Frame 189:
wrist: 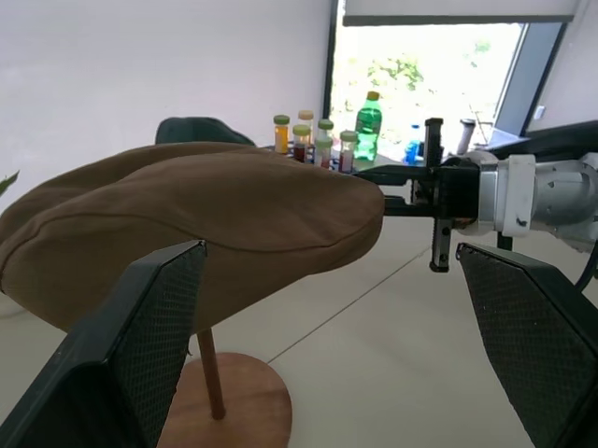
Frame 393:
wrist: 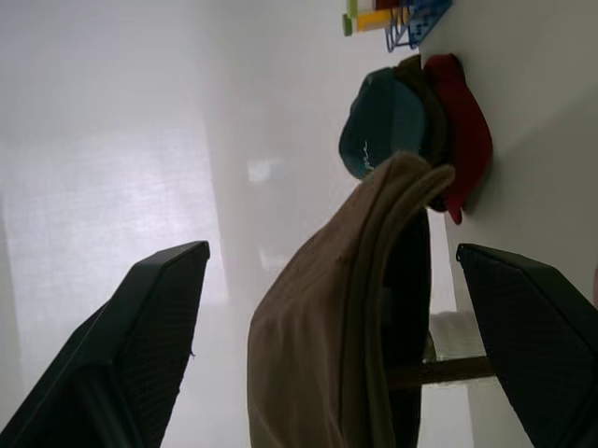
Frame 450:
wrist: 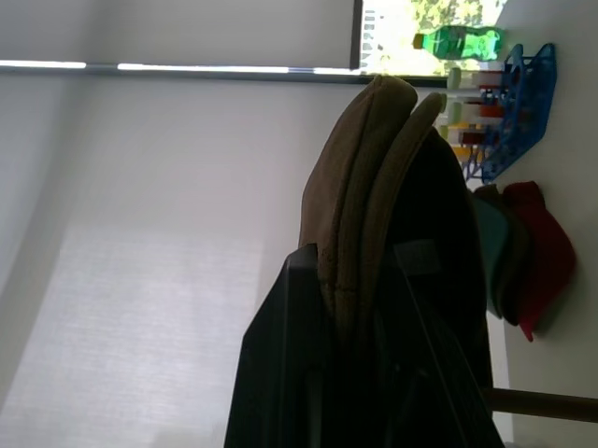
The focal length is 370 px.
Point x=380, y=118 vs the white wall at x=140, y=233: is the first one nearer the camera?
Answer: Yes
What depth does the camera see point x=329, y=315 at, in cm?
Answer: 6.9 cm
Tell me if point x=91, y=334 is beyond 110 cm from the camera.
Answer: No
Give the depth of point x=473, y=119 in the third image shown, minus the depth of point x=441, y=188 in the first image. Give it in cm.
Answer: 30.2 cm
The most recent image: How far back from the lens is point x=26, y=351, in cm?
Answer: 81.0 cm
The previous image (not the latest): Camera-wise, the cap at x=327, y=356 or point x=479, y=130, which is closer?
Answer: The cap at x=327, y=356
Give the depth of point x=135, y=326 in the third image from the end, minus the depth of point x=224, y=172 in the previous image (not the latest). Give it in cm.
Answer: -74.9 cm
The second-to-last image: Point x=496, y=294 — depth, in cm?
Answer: 8.6 cm
